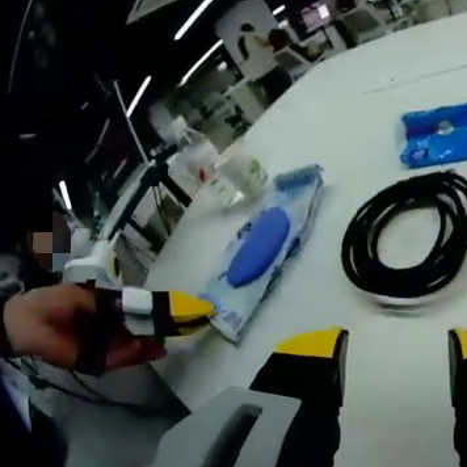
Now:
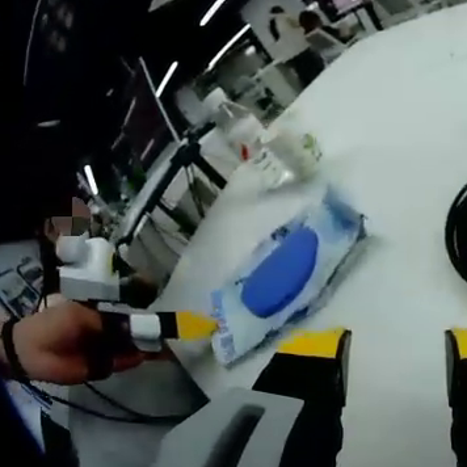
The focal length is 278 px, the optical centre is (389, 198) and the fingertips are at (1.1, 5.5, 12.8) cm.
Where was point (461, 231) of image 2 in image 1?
[357, 243]
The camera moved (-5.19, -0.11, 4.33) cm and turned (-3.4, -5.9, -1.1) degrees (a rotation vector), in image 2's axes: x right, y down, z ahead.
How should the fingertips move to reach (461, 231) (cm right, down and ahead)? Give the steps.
Match in image 1: (357, 243)
Lens distortion: small
With the camera's turn undone = (357, 243) rotated by (3.4, 5.9, 1.1) degrees = (385, 226)
Shift in x = 385 - 461 = -76 px
Pixels from centre = 385 - 389 = -4 px
Depth = (focal length * move right - pixels from centre * move ahead) / shift = (278 * (-5.19) - (-4) * 4.33) / (-76) = (-1442.82 - (-17.32)) / (-76) = -1425.5 / (-76) = 18.8 cm
Right of the camera = (x - centre x) * depth / focal length = (461 - 389) * 18.8 / 278 = 4.9 cm
Down from the camera = (y - centre y) * depth / focal length = (231 - 198) * 18.8 / 278 = 2.2 cm
Offset = (right, down, depth) - fingertips = (4.9, 2.2, 18.8) - (1.1, 5.5, 12.8) = (3.8, -3.3, 6.0) cm
Would closing now pinch that exact spot? no
